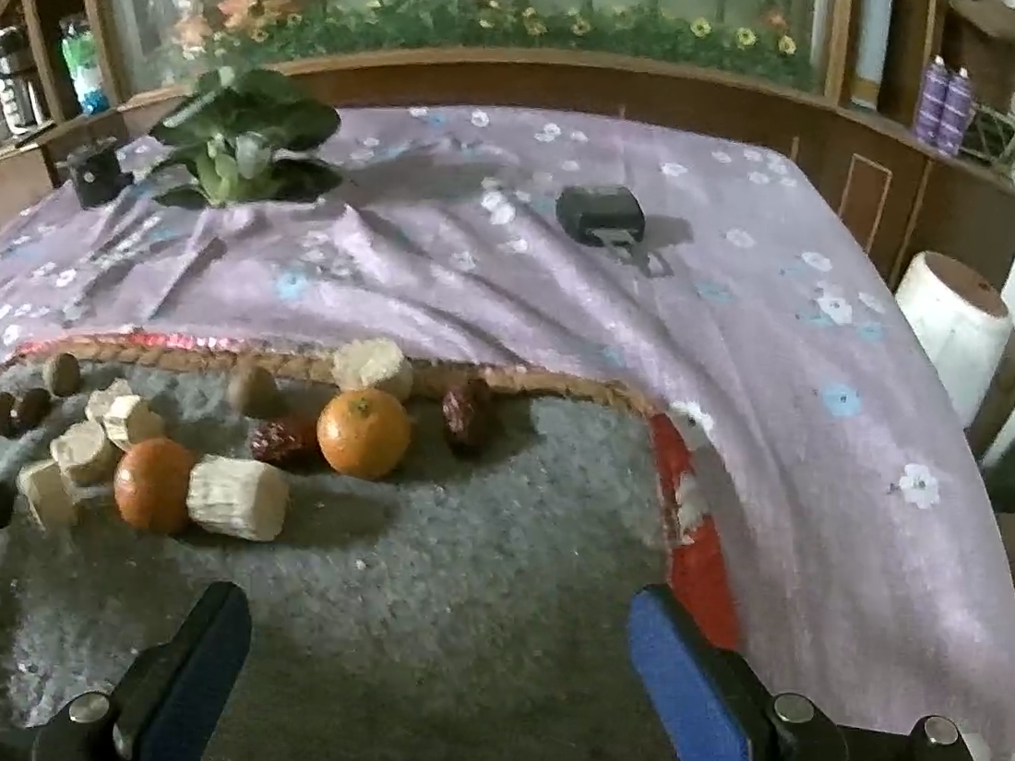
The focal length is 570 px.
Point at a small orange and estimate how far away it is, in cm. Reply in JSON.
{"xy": [364, 429], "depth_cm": 19.5}
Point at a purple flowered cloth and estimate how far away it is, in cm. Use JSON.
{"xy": [836, 475], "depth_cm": 19.5}
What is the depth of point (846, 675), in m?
0.14
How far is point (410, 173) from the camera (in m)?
0.43
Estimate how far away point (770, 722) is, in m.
0.06
